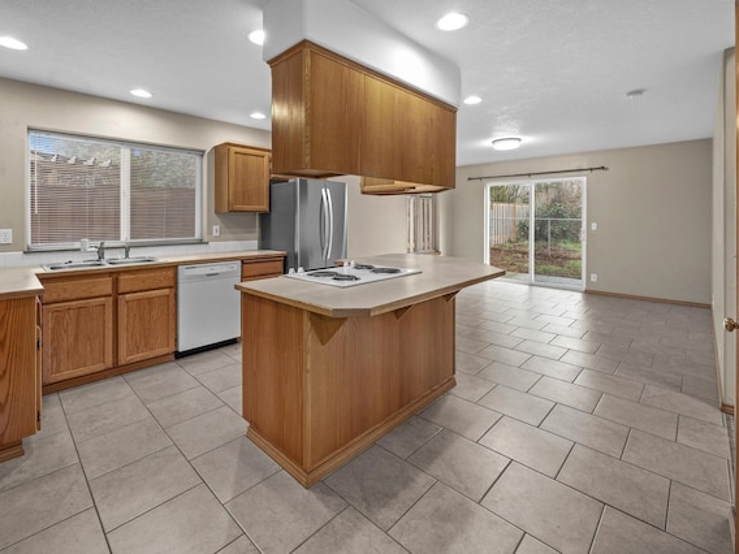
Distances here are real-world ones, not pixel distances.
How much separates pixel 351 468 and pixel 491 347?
7.92ft

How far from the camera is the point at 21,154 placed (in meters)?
3.22

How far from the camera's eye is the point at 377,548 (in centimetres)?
156

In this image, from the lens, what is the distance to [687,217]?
242 inches

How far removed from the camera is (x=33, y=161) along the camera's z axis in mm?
3336

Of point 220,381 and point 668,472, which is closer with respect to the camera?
point 668,472

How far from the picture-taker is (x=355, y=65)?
2.45 m

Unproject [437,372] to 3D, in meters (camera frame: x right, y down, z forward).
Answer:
(0.49, 0.69, 2.92)

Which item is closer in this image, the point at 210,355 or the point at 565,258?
the point at 210,355

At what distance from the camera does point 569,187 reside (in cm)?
724

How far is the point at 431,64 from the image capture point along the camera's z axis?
3.01 m

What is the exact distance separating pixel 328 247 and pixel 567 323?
3.09m

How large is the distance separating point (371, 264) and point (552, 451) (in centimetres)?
173

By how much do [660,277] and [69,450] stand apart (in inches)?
297

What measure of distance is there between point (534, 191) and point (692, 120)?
2.83 metres

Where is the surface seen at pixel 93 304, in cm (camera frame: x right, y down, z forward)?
(-217, 22, 305)

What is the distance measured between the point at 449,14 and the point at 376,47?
0.46m

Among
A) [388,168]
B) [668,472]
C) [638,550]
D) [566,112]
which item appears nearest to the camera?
[638,550]

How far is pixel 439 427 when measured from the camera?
250 cm

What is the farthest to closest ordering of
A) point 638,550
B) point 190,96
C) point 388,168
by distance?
point 190,96
point 388,168
point 638,550

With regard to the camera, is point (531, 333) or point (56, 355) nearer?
point (56, 355)

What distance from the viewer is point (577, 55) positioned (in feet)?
9.96

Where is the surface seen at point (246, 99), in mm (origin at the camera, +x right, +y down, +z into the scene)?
(-1187, -1705, 3812)
